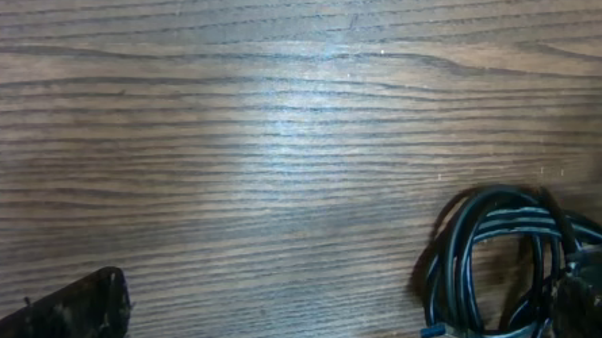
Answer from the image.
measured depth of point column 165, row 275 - 7 inches
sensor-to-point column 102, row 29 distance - 7 inches
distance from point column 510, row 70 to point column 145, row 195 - 7 inches
